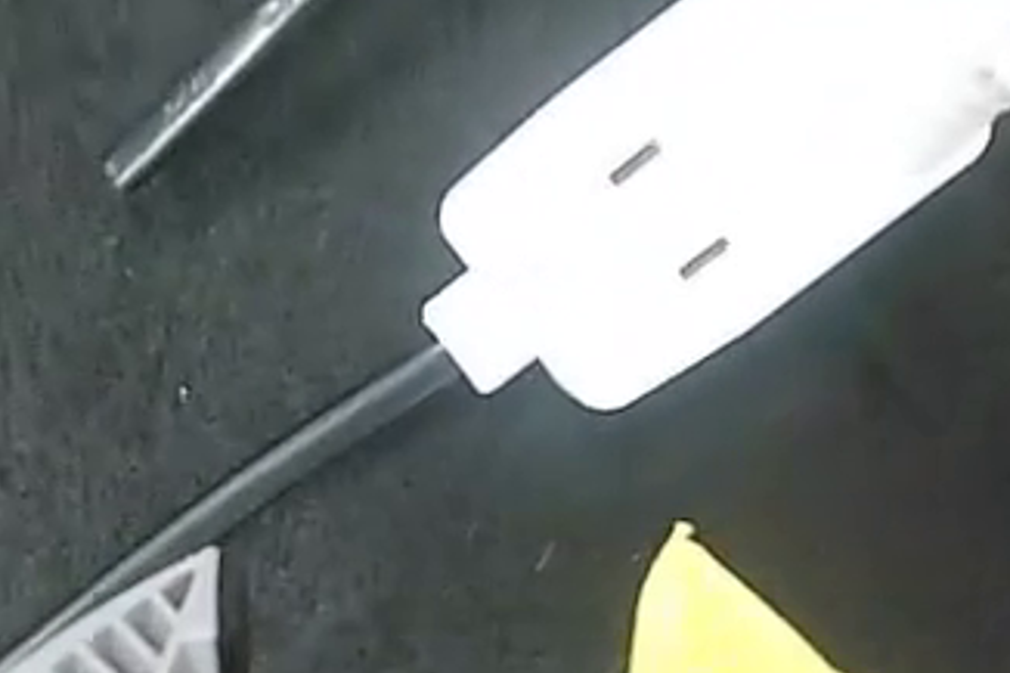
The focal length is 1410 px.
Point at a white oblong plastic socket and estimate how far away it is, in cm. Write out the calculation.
Position in the image: (714, 206)
Edges: (649, 22), (832, 269)
Apparent size = sqrt((832 - 649)^2 + (269 - 22)^2) = 307 px
Actual size: about 3.0 cm
Distance from the camera = focal length * actual size / apparent size = 1410 * 3.0 / 307 = 13.8 cm
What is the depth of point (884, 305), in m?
0.160
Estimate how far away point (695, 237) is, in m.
0.138
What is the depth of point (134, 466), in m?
0.159
